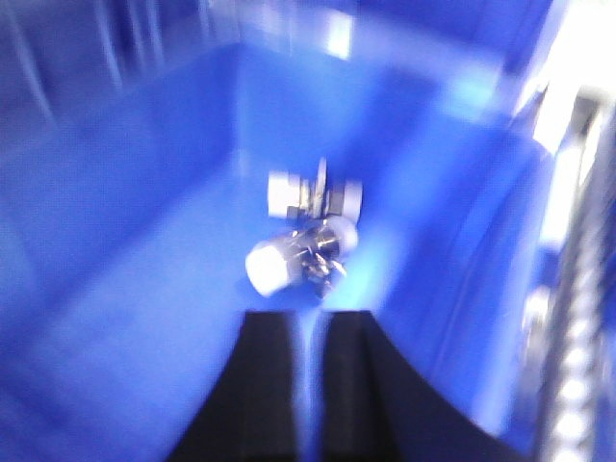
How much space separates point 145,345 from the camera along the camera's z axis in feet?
1.234

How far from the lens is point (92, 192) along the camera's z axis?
36.9 cm

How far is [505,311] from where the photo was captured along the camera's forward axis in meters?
0.256

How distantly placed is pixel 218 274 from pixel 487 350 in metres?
0.264

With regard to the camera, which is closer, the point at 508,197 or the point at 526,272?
the point at 526,272

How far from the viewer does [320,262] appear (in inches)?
16.62

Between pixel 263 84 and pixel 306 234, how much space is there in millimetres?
177

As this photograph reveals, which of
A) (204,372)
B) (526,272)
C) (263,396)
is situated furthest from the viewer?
(204,372)

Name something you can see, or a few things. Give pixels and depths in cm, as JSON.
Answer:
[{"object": "blue box", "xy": [124, 192], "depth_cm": 40.3}]

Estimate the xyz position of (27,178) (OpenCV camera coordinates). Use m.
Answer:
(-0.182, -0.024, 0.312)

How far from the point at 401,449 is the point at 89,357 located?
0.353 metres

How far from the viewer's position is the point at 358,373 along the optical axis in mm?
91

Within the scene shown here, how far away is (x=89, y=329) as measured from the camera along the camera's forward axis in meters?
0.377

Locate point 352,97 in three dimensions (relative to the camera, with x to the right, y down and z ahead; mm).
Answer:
(44, -116, 468)

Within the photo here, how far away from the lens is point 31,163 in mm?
312

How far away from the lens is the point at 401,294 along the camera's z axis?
449 millimetres

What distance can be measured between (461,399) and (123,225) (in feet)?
1.013

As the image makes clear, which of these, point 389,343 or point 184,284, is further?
point 184,284
